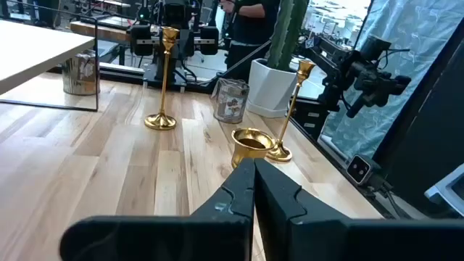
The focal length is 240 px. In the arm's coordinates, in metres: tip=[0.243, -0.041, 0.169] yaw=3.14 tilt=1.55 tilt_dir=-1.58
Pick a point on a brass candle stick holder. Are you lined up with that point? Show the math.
Brass candle stick holder: at (160, 122)
Spot straight below the gripper: below the image
Offset right in the image ≈ -0.142 m
Offset up in the image ≈ 0.380 m
Image right, in the arm's axes = (cos(yaw), sin(yaw)) = (cos(3.14), sin(3.14)) = (-1.000, 0.002)
Image up, in the arm's axes = (-sin(yaw), cos(yaw)) = (-0.002, -1.000)
Move = offset right × image right + offset up × image up = -0.142 × (-1.000, 0.002) + 0.380 × (-0.002, -1.000) = (0.141, -0.380) m
New position = tip + move = (0.243, -0.041) + (0.141, -0.380) = (0.384, -0.421) m
Distance to move = √(0.141² + (-0.380)²) = 0.405 m
Lined up (within 0.02 m)? 0.405 ≥ 0.02, so no
